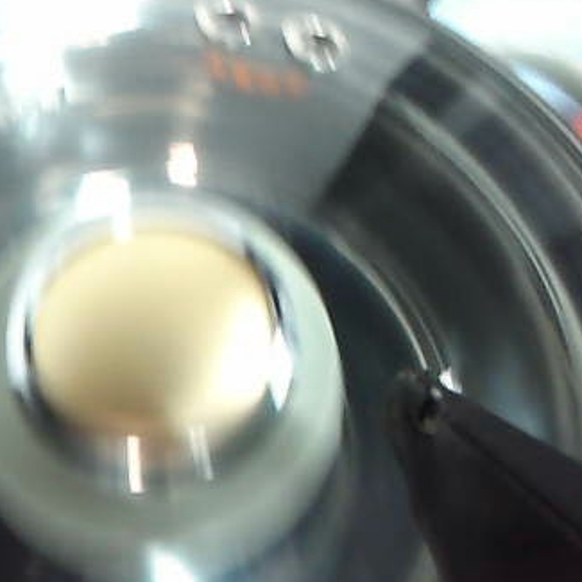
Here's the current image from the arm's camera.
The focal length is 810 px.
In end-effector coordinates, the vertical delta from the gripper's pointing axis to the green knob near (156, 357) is 9 mm up.
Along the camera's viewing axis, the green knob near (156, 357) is 126 mm out.
